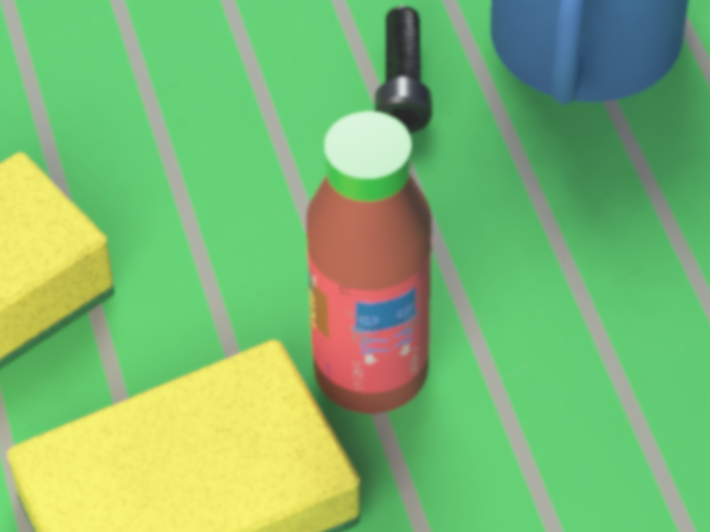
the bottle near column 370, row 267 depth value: 828mm
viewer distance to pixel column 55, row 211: 918mm
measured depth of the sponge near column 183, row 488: 848mm
